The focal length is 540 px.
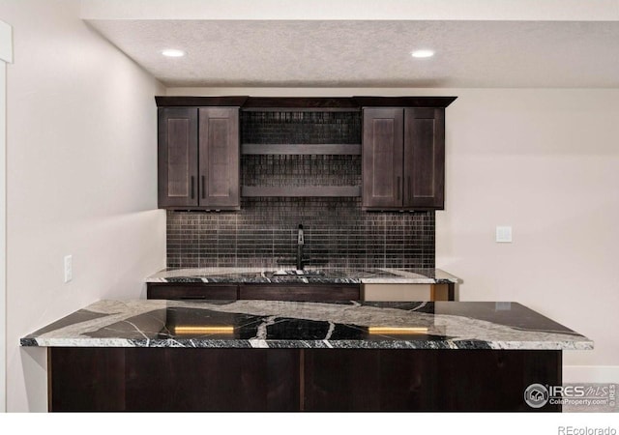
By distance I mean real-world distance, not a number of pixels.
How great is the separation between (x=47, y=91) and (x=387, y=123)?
2.39 metres

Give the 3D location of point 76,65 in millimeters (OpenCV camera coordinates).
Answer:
(-1129, -739, 2598)

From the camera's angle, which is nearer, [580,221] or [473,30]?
[473,30]

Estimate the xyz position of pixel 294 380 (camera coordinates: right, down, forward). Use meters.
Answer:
(-0.06, 0.63, 2.06)

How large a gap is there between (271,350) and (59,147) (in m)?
1.32

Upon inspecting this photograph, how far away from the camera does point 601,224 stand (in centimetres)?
429

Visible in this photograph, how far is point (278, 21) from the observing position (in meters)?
2.70

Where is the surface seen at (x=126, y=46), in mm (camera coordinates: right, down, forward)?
(-1074, -1000, 3137)

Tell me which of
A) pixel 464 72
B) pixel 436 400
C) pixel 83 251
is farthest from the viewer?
pixel 464 72

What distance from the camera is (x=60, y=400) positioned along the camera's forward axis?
2139 millimetres

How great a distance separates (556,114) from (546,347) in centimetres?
286

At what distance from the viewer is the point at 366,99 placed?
155 inches

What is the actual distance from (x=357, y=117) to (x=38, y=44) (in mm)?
2600

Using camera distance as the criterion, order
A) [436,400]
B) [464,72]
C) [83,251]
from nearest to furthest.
[436,400]
[83,251]
[464,72]

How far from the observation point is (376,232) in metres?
4.34

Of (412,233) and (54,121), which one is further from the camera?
(412,233)

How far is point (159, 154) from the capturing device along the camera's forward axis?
4.03m

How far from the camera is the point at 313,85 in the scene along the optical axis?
4184 mm

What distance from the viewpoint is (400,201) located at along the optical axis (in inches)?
156

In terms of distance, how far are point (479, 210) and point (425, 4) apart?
6.82ft

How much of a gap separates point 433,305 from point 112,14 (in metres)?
2.15

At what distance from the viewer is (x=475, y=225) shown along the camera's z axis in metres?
4.29

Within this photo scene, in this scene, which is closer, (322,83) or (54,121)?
(54,121)
